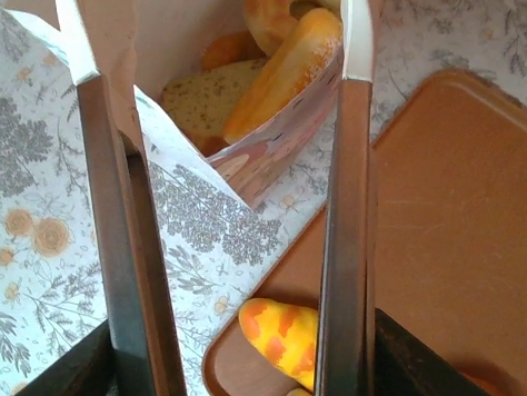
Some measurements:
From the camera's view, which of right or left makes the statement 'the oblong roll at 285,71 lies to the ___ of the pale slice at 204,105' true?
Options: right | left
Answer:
right
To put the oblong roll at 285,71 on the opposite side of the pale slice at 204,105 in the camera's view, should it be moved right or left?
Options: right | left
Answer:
left
